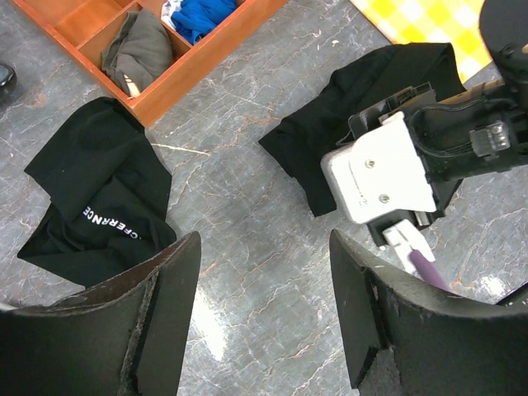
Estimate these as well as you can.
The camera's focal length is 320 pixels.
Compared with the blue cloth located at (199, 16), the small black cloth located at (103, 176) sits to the left in the photo.
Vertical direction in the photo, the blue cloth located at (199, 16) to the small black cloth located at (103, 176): down.
